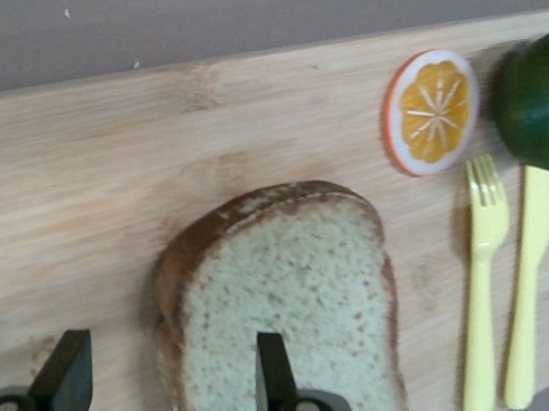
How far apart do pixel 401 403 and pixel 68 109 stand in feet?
0.69

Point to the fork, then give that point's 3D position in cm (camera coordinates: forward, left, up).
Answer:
(482, 302), at (31.4, -10.9, -5.1)

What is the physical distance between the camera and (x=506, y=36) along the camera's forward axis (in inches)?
10.98

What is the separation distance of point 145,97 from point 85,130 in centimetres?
2.4

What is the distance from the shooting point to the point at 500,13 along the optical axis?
29.4 centimetres

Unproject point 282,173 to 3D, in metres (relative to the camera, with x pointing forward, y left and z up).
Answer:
(0.232, -0.003, 0.014)

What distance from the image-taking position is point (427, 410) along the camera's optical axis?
0.33 meters

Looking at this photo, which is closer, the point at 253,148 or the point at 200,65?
the point at 200,65

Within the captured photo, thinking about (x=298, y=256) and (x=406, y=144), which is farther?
(x=406, y=144)

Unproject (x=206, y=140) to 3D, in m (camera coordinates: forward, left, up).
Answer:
(0.209, 0.026, 0.025)

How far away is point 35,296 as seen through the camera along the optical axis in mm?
190

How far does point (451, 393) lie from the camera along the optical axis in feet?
1.09

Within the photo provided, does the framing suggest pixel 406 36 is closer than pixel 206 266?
No

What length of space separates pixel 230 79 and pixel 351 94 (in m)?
0.06

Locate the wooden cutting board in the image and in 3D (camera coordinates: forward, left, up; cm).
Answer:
(81,201), at (19.0, 6.8, 0.1)

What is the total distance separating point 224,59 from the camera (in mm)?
208

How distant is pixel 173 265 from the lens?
0.21 metres

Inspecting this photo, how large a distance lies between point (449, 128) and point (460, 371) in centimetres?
14.5

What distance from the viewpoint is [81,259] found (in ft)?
0.64
